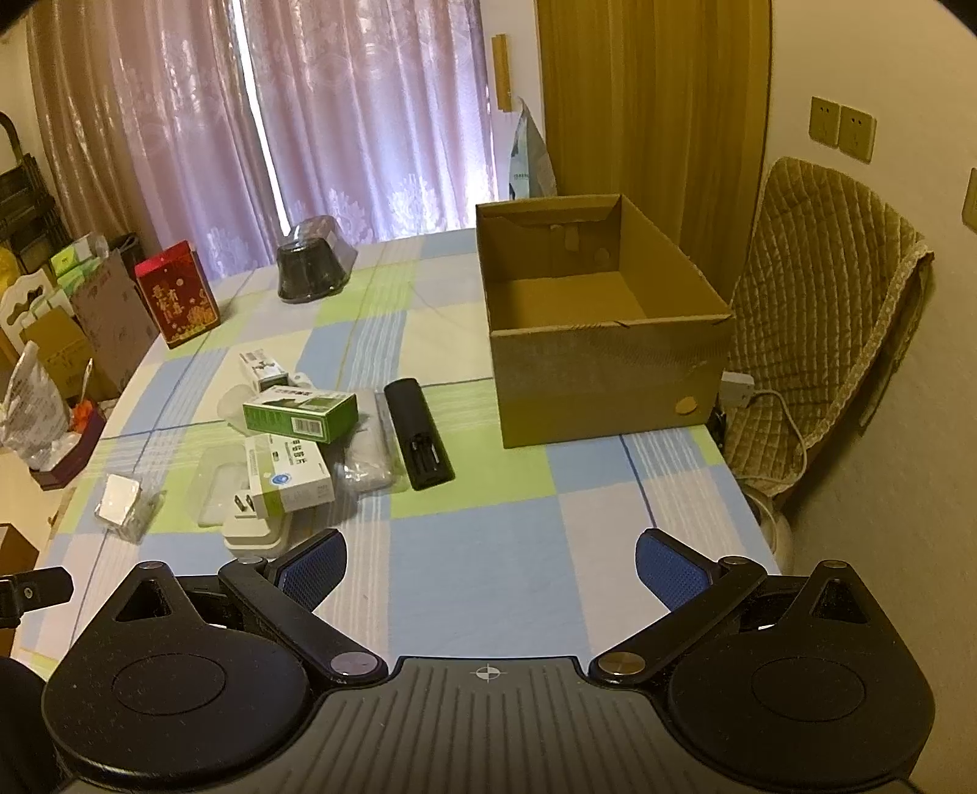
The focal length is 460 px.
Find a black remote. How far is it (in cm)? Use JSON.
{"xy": [417, 433], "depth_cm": 44.3}
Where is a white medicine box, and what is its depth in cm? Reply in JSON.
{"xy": [287, 468], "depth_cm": 37.0}
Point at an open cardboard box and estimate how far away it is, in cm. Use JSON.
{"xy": [604, 330], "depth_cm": 34.2}
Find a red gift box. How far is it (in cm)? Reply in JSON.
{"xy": [177, 293], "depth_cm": 59.8}
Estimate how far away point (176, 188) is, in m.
1.269
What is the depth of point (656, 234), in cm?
47.6
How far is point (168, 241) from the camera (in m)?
1.401
